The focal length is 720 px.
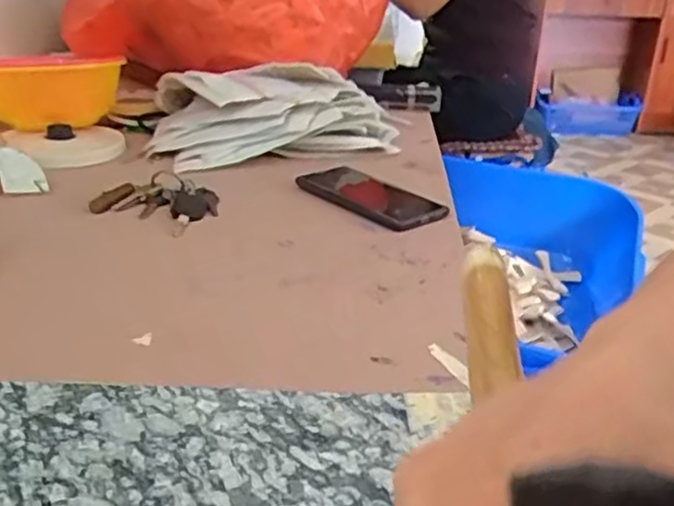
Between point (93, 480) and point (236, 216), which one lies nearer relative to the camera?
point (93, 480)

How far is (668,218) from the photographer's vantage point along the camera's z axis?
2.617m

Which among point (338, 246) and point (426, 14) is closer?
point (338, 246)

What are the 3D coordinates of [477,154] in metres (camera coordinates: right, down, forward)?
(0.314, -0.219, 1.616)

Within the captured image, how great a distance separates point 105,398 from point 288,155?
0.528 meters

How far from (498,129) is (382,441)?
1.326 m

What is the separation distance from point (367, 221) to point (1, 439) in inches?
16.76

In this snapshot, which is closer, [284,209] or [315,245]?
[315,245]

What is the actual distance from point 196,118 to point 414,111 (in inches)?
15.13

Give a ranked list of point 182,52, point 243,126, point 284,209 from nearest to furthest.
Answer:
point 284,209, point 243,126, point 182,52

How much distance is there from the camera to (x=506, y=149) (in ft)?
5.441

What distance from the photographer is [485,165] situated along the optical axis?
61.98 inches

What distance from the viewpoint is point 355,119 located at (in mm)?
893

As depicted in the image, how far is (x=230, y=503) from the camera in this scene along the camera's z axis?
0.993 ft

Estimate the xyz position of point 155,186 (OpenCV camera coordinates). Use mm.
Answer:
(-184, -67, 730)

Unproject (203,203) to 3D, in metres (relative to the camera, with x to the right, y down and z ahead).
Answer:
(-0.133, -0.049, 0.718)

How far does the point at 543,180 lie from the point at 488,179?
0.141 meters

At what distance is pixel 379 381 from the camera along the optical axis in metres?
0.464

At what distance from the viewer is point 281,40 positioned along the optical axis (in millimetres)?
958

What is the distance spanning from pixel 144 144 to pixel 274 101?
0.609 ft

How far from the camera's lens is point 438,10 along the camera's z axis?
1.527 metres

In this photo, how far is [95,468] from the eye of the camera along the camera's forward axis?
12.60 inches

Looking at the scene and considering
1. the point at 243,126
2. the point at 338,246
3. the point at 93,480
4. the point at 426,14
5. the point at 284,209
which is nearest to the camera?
the point at 93,480
